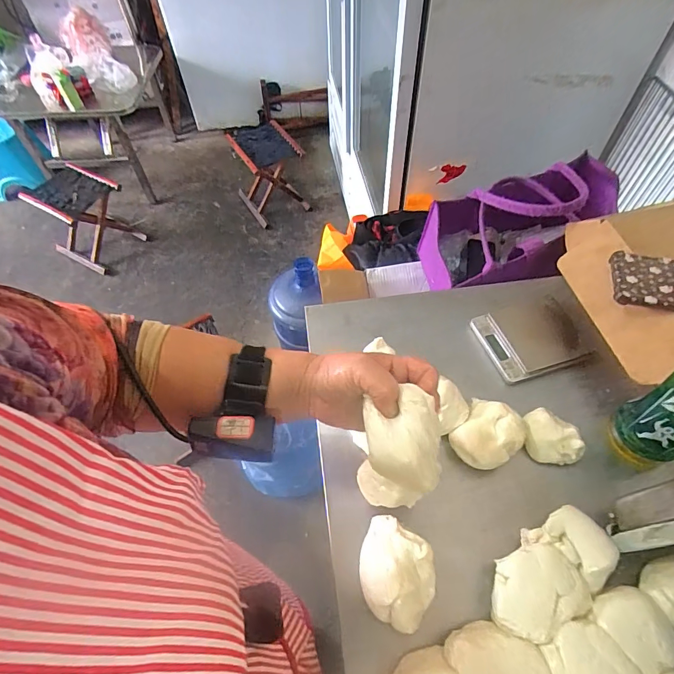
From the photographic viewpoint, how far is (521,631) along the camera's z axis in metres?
0.341

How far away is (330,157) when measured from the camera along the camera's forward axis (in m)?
2.005

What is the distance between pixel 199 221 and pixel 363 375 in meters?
1.822

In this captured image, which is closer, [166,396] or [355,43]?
[166,396]

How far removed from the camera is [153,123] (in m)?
2.063

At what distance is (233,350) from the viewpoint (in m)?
0.362

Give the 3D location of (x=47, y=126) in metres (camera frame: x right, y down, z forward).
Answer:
(-1.263, -0.920, 1.777)

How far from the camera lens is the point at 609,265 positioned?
0.520 m

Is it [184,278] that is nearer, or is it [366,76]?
[184,278]

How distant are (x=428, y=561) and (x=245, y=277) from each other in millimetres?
1449

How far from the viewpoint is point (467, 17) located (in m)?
0.771

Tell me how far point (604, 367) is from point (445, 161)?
71.0 centimetres

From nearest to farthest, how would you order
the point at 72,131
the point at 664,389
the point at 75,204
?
the point at 664,389
the point at 75,204
the point at 72,131

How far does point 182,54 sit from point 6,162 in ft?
3.273

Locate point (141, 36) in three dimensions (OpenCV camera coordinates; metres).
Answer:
(-0.853, -1.312, 1.780)

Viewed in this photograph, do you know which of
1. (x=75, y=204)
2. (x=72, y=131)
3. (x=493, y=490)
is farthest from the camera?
(x=72, y=131)

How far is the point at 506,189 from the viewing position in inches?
27.34

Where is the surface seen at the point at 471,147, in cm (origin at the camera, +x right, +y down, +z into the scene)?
(33.3, -46.9, 101.0)

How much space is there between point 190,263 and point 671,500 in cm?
169.0

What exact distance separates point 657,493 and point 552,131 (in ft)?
3.048

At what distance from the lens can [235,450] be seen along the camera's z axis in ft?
1.079

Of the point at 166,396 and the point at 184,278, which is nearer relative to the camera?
the point at 166,396

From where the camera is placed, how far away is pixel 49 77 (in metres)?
1.518
